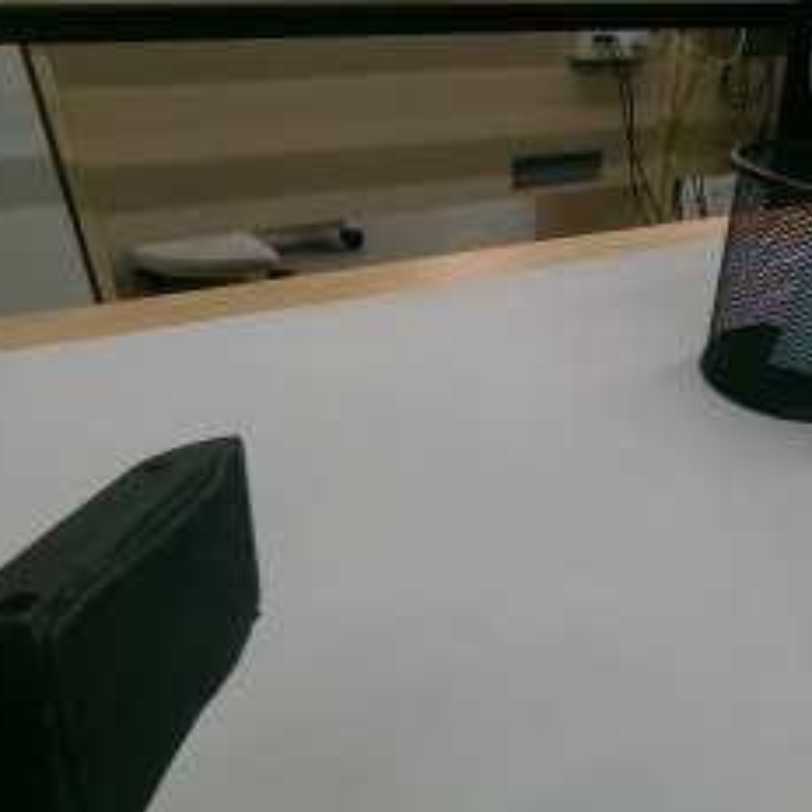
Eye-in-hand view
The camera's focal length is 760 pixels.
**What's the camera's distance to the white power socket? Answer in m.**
1.461

